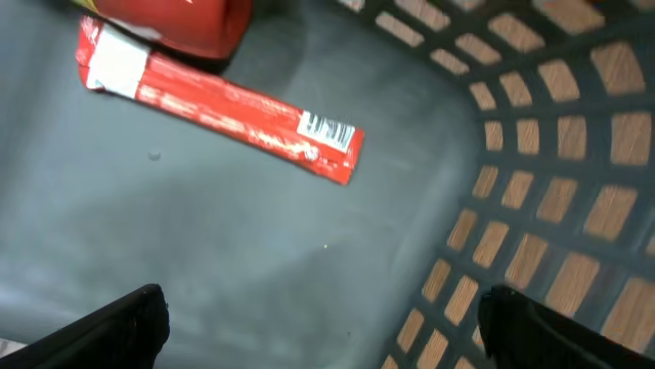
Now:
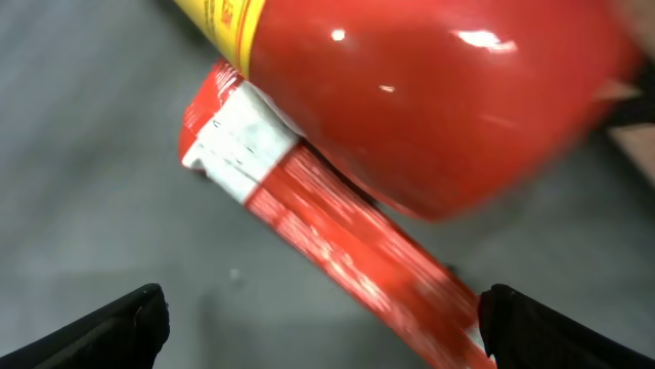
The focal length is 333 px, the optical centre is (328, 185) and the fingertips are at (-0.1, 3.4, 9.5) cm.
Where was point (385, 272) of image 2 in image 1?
[232, 108]
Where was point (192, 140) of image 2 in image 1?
[88, 70]
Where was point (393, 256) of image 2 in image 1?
[234, 99]
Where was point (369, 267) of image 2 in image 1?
[222, 108]
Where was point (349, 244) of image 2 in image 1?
[205, 99]
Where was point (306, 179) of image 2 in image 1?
[166, 71]
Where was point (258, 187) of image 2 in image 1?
[139, 84]
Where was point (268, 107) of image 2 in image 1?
[126, 30]
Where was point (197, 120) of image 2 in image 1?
[85, 57]
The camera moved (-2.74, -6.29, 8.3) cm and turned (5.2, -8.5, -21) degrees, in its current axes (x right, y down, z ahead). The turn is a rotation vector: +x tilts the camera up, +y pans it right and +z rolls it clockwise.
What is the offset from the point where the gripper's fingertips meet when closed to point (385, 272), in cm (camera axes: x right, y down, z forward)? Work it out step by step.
Same point in image 1: (232, 108)
Lens distortion: small
Corrected for the turn = (232, 108) rotated by (-5.2, 8.5, 21) degrees = (311, 121)
Disparity in y = 121 - 272 = -151 px
Pixels from centre = 121 - 185 = -64 px
Depth = (focal length · move down - pixels from centre · move ahead) / disparity = (333 · (-6.29) - (-64) · 8.3) / (-151) = (-2094.57 - (-531.2)) / (-151) = -1563.37 / (-151) = 10.4 cm
Right of the camera = (x - centre x) · depth / focal length = (385 - 328) · 10.4 / 333 = 1.8 cm
Down from the camera = (y - centre y) · depth / focal length = (272 - 185) · 10.4 / 333 = 2.7 cm
From the fingertips = (right, down, depth) - fingertips = (1.8, 2.7, 10.4) - (-0.1, 3.4, 9.5) = (1.9, -0.7, 0.9) cm
Would the fingertips close on that exact spot? maybe
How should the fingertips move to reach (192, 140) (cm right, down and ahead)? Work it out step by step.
Same point in image 1: (88, 70)
Lens distortion: small
Corrected for the turn = (88, 70) rotated by (-5.2, 8.5, 21) degrees = (206, 49)
Disparity in y = 49 - 140 = -91 px
Pixels from centre = 49 - 185 = -136 px
Depth = (focal length · move down - pixels from centre · move ahead) / disparity = (333 · (-6.29) - (-136) · 8.3) / (-91) = (-2094.57 - (-1128.8)) / (-91) = -965.77 / (-91) = 10.6 cm
Right of the camera = (x - centre x) · depth / focal length = (192 - 328) · 10.6 / 333 = -4.3 cm
Down from the camera = (y - centre y) · depth / focal length = (140 - 185) · 10.6 / 333 = -1.4 cm
From the fingertips = (right, down, depth) - fingertips = (-4.3, -1.4, 10.6) - (-0.1, 3.4, 9.5) = (-4.2, -4.8, 1.1) cm
Would the fingertips close on that exact spot? no
